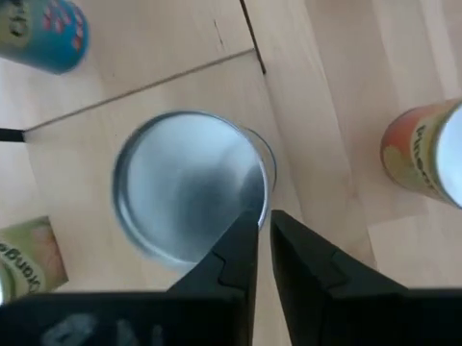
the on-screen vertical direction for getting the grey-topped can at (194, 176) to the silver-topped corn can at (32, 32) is up
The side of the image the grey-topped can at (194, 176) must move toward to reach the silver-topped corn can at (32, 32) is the left.
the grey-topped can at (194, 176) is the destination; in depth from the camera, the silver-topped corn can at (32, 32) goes closer
